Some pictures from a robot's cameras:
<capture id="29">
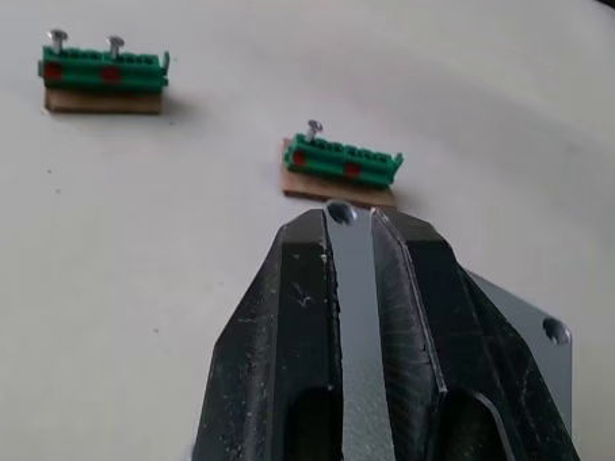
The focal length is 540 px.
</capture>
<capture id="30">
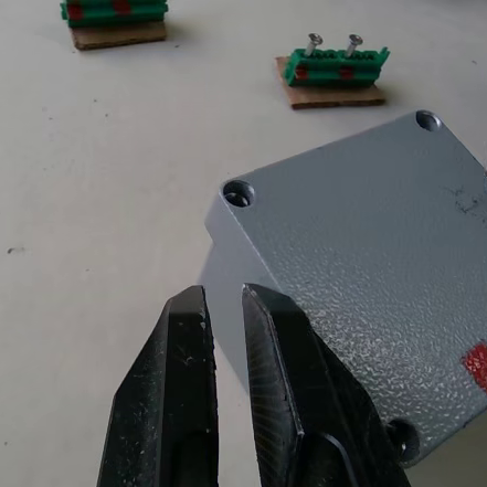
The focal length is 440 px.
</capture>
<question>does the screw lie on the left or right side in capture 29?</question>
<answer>left</answer>
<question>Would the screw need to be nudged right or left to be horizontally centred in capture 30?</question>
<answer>left</answer>
